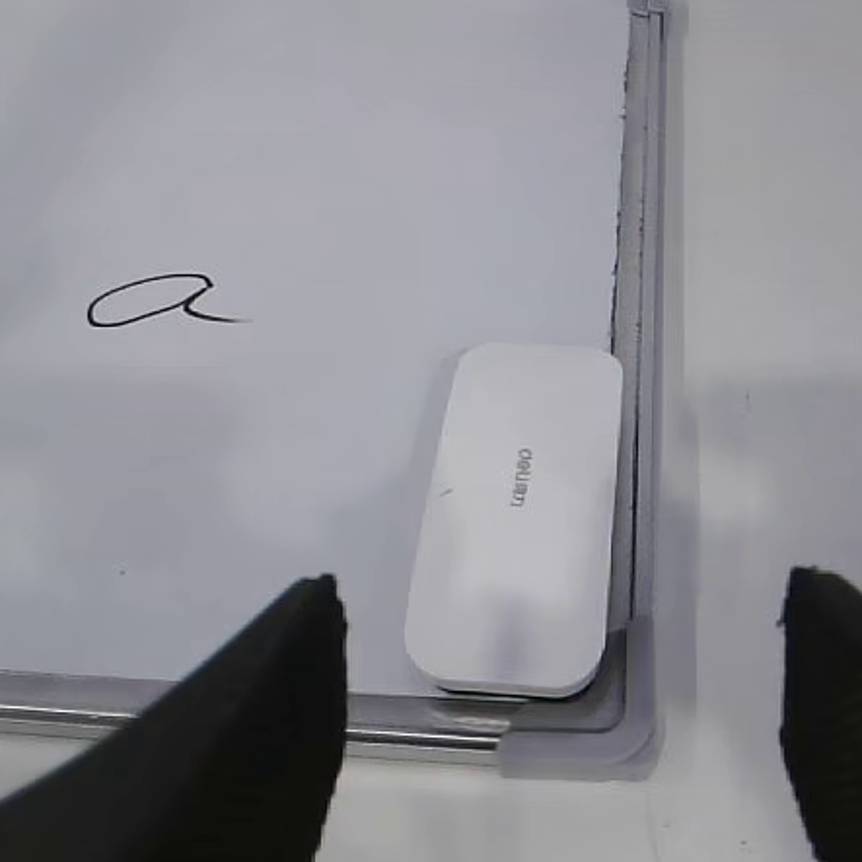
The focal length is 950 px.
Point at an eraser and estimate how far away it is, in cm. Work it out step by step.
Pixel: (520, 514)
Edges: (425, 511), (611, 528)
Size in the image = sqrt((611 - 425)^2 + (528 - 511)^2) = 187 px
True size: about 6.1 cm
Distance = focal length * true size / size in the image = 950 * 6.1 / 187 = 31.0 cm
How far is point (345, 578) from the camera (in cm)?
33.6
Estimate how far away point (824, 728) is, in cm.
10.4
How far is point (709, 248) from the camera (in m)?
0.436
